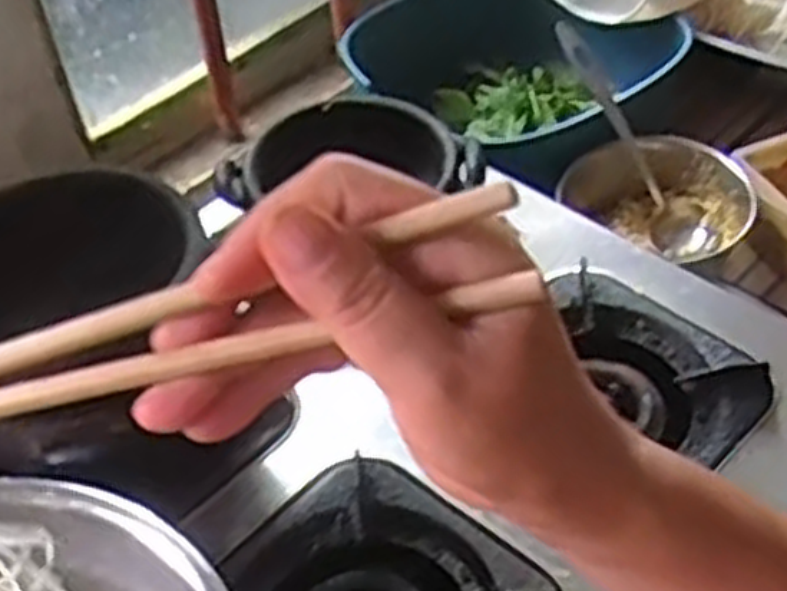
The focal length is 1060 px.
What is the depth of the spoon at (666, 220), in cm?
90.0
